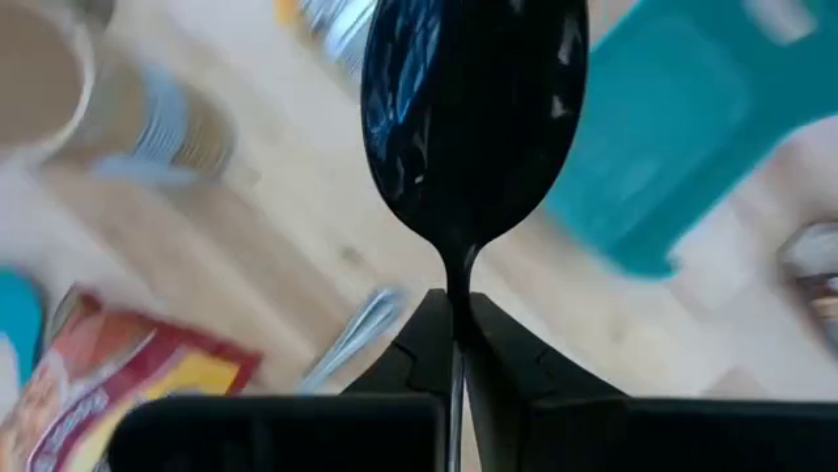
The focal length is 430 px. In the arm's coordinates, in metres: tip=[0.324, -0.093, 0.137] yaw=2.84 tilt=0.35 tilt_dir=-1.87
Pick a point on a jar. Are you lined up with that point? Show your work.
Jar: at (125, 112)
Spot straight below the gripper: (437, 268)
Offset right in the image ≈ -0.121 m
Offset up in the image ≈ 0.065 m
Image right, in the arm's axes = (cos(yaw), sin(yaw)) = (cos(2.84), sin(2.84)) = (-0.955, 0.297)
Image up, in the arm's axes = (-sin(yaw), cos(yaw)) = (-0.297, -0.955)
Move = offset right × image right + offset up × image up = -0.121 × (-0.955, 0.297) + 0.065 × (-0.297, -0.955) = (0.096, -0.098) m
Goal = tip + move = (0.324, -0.093) + (0.096, -0.098) = (0.420, -0.191) m
Distance to move = √(0.096² + (-0.098)²) = 0.137 m
Lined up (within 0.02 m)? 0.137 ≥ 0.02, so no
